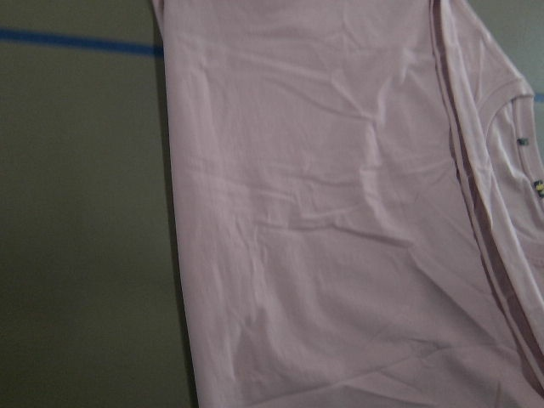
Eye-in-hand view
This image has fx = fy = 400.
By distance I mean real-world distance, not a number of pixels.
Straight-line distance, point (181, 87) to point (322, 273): 0.178 m.
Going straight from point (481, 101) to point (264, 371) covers 0.324 m.
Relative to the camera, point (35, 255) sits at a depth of 0.251 m.
